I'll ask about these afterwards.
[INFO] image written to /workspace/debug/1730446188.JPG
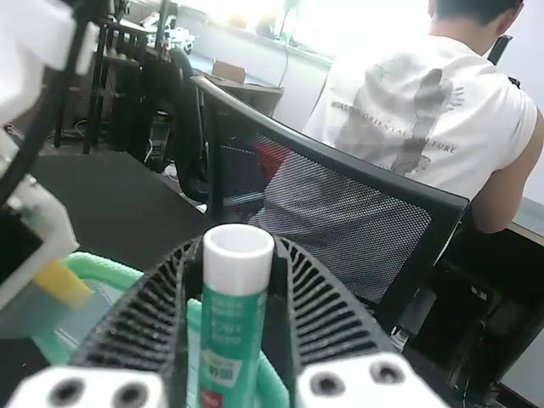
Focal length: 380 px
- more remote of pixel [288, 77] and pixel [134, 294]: pixel [288, 77]
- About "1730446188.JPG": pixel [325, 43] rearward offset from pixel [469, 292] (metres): 0.69
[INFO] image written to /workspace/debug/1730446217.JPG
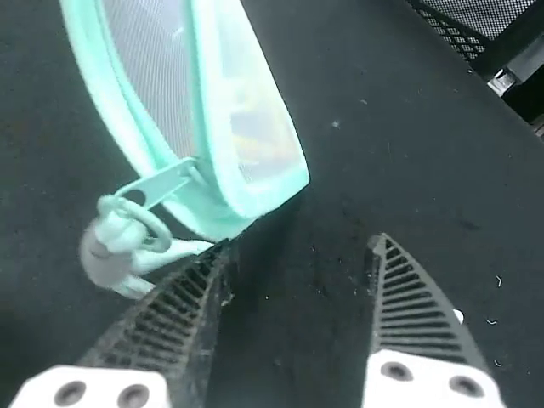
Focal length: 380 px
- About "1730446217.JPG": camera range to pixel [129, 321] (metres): 0.09
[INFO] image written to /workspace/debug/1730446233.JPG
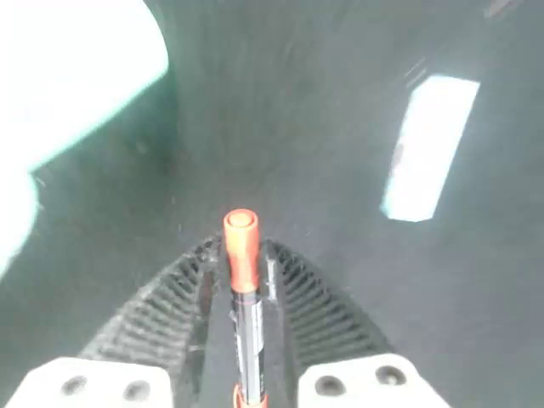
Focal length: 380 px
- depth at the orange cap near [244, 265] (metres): 0.13
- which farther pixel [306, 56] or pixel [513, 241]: pixel [513, 241]
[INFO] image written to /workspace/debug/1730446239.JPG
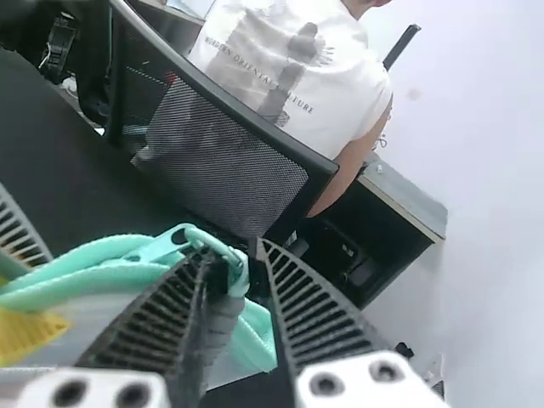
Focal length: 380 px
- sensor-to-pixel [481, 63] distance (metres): 1.39
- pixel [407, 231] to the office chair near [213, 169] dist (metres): 0.94
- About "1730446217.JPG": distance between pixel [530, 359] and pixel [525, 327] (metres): 0.02
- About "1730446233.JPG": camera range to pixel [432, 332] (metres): 0.22
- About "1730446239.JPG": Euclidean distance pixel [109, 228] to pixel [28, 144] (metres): 0.17
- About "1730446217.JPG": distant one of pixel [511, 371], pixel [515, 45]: pixel [515, 45]
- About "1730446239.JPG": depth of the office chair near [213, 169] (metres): 0.60
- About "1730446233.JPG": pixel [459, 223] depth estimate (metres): 0.21
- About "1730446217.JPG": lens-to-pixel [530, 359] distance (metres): 0.29
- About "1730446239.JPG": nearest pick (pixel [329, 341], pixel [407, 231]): pixel [329, 341]
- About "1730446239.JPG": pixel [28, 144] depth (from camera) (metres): 0.51
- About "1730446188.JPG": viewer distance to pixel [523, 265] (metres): 1.34
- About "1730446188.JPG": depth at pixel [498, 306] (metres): 1.49
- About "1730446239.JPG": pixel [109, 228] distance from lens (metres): 0.47
